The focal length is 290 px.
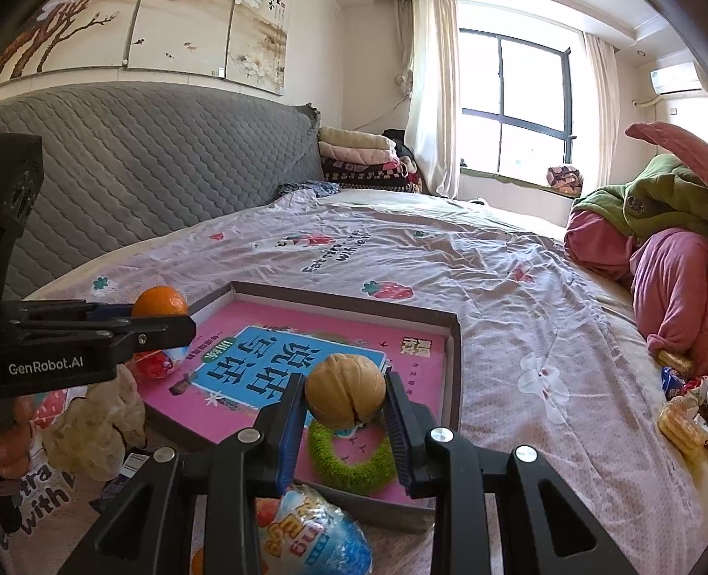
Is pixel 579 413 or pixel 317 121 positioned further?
pixel 317 121

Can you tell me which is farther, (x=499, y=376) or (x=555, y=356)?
(x=555, y=356)

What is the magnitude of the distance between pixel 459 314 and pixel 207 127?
110.8 cm

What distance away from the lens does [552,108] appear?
90.57 inches

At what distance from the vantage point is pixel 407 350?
0.287 metres

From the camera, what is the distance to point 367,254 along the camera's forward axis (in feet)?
1.844

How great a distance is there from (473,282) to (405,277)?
120mm

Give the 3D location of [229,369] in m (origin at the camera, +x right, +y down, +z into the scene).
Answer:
(-0.121, 0.079, 0.252)

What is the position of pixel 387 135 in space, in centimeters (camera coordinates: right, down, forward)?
(31.9, -145.5, 244.2)

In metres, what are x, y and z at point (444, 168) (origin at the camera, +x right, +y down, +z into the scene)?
(0.809, -1.078, 2.337)

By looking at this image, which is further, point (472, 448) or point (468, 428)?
point (468, 428)

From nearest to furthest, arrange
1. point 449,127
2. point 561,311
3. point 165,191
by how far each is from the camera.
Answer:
point 561,311, point 165,191, point 449,127

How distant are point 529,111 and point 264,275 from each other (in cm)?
365.3

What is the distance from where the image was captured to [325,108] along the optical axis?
2200mm

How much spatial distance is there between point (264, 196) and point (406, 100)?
191.7cm

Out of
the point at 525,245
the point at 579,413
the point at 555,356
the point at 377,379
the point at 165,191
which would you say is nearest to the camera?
the point at 377,379

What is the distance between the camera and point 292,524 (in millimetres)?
87

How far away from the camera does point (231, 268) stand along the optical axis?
0.483 metres

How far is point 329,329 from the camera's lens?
1.063 ft

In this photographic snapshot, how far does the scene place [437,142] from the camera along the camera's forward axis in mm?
2272

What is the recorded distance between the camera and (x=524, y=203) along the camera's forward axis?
2.374 metres

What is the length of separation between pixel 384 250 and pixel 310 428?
1.513ft

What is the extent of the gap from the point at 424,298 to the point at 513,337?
0.147 meters
